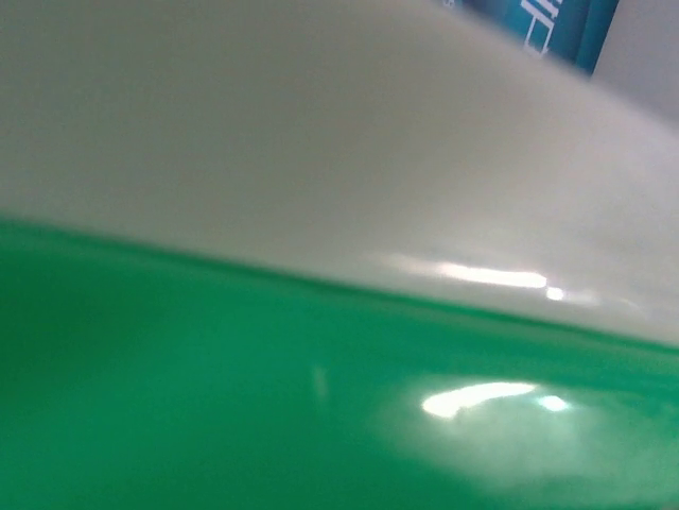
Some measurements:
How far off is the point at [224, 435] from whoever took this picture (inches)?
roughly 1.9 in
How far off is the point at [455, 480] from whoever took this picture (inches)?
roughly 2.1 in
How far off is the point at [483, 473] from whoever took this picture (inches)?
roughly 2.2 in
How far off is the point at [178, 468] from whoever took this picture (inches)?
roughly 1.8 in
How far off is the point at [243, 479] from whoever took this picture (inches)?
roughly 1.8 in
